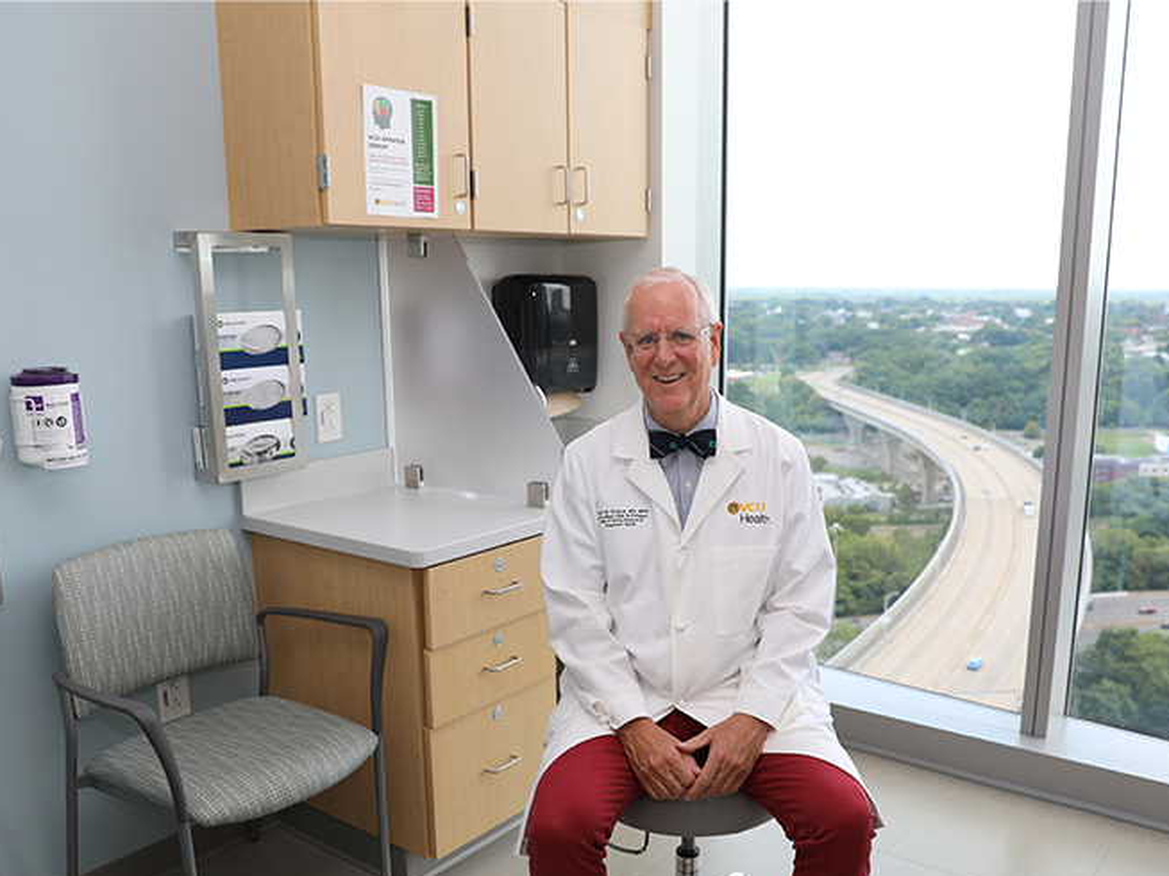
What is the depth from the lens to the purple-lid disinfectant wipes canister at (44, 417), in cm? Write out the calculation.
Edge pixels: (51, 366), (51, 469)
True span across the view: about 20.9 cm
Span in the image = 469 - 366 = 103 px
Focal length: about 990 px
Distance = focal length * true span / span in the image = 990 * 20.9 / 103 = 200.9 cm
